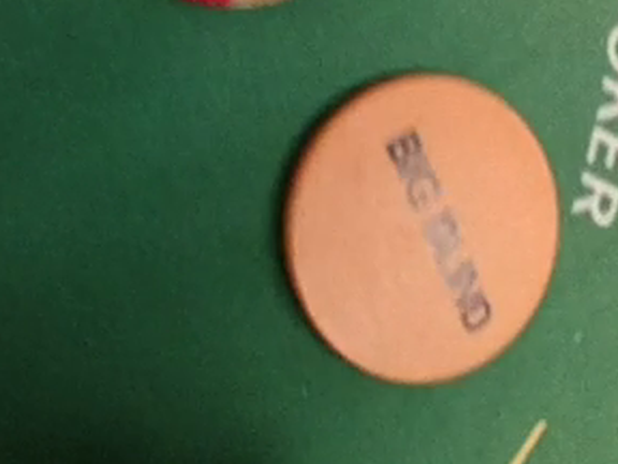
less depth (pixel (x=612, y=314) vs pixel (x=310, y=200)): pixel (x=310, y=200)
real distance pixel (x=612, y=314) to pixel (x=421, y=372): 4.4 centimetres
Distance (pixel (x=310, y=200), pixel (x=222, y=422)): 3.7 centimetres
distance camera to pixel (x=421, y=372): 11.7 centimetres
pixel (x=249, y=164) depth: 10.8 centimetres
